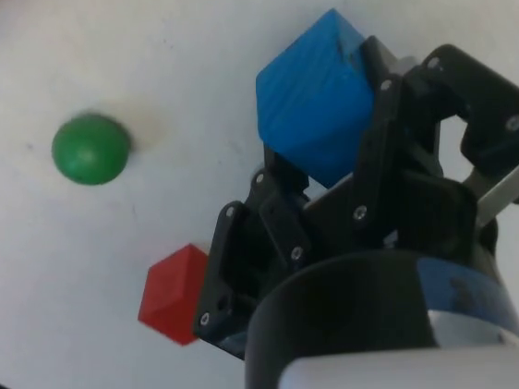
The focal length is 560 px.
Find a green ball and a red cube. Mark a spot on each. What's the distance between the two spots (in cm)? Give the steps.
Green ball: pixel (91, 146), depth ≈ 32.7 cm
Red cube: pixel (175, 278), depth ≈ 42.1 cm
Gap in the image plane ≈ 10.0 cm
Depth gap = 42.1 − 32.7 = 9.4 cm
Total distance = √(gap in the image plane² + depth gap²) = √(10.0² + 9.4²) = 13.7 cm
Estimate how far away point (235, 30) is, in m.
0.312
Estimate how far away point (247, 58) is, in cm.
32.4
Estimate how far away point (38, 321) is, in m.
0.517
